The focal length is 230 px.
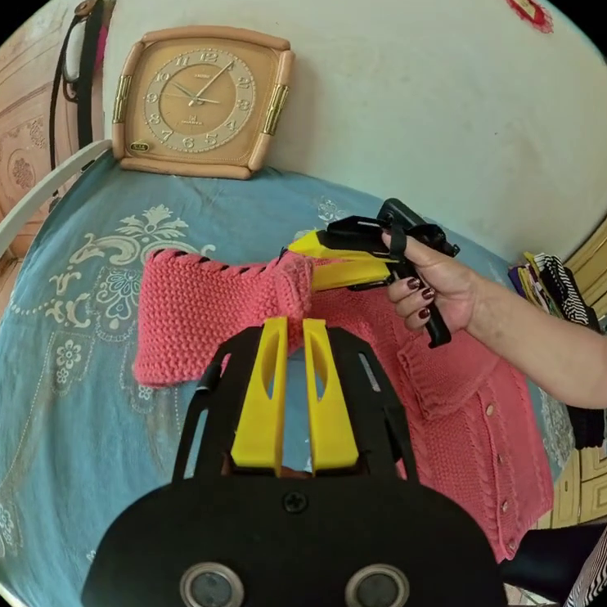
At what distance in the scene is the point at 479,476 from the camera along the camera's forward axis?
10.13 inches

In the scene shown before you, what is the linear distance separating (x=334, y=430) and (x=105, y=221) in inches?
20.14

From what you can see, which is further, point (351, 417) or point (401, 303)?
point (401, 303)

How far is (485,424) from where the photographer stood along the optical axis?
31.6 cm

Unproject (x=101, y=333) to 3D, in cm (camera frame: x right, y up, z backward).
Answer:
(-26.6, -3.2, -23.0)

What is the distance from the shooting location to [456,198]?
713mm

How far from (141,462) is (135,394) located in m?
0.08

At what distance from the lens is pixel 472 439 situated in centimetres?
29.0

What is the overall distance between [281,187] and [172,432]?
1.827 feet

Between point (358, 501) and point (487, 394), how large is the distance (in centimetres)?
48.8

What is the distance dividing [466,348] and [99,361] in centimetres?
60.6

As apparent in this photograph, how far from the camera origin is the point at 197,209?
16.23 inches

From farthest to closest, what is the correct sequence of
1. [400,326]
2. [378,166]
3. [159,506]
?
[378,166] → [400,326] → [159,506]

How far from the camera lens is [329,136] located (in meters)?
0.55

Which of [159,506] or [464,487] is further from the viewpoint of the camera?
[464,487]

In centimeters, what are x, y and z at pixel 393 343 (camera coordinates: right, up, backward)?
(14.5, -6.1, -35.0)

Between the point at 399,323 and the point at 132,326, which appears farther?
the point at 399,323

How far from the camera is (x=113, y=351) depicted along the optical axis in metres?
0.23

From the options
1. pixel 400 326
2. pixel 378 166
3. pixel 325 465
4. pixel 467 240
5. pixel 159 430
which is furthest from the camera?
pixel 467 240

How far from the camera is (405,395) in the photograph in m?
0.30

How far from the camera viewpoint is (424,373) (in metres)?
0.33

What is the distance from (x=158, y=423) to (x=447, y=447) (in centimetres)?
40.3

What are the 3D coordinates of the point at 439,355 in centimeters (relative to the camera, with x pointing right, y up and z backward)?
(23.8, -8.5, -35.4)
